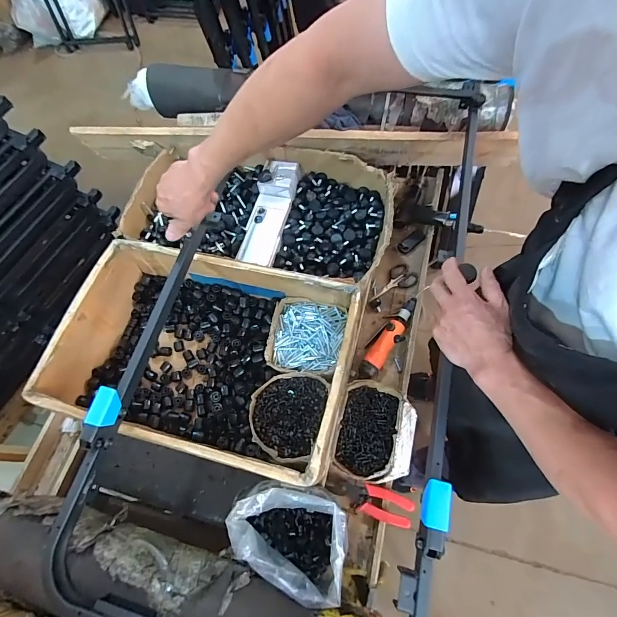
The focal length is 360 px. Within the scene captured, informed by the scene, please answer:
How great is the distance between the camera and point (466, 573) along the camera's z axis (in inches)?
44.80

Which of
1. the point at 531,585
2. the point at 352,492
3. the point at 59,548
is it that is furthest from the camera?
the point at 531,585

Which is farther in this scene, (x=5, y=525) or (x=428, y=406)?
(x=428, y=406)

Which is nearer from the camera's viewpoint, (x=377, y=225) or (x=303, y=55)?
(x=303, y=55)

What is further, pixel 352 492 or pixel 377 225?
pixel 377 225

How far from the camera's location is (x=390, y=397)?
2.329 ft

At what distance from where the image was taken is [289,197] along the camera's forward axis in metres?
0.87

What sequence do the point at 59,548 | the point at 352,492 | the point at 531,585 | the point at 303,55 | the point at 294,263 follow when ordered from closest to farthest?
the point at 303,55 < the point at 59,548 < the point at 352,492 < the point at 294,263 < the point at 531,585

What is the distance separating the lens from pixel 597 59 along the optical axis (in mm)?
216

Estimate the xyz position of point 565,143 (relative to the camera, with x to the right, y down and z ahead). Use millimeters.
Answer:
(183, -118, 260)

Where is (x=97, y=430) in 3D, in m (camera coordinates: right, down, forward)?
(-0.298, 0.172, 0.502)

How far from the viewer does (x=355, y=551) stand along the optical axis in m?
0.66

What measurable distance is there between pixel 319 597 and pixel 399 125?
2.984 feet

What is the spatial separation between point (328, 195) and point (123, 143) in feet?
1.80

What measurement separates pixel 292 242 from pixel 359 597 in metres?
0.70

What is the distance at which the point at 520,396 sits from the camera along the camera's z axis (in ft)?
1.44

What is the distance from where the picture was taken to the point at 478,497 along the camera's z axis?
0.87 m

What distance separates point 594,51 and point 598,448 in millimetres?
353

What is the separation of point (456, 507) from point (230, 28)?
1619mm

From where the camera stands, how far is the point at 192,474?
2.332 feet

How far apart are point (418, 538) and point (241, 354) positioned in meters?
0.47

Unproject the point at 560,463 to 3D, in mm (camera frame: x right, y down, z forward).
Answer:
(262, 162, 375)

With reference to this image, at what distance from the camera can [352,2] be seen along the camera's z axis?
1.183ft
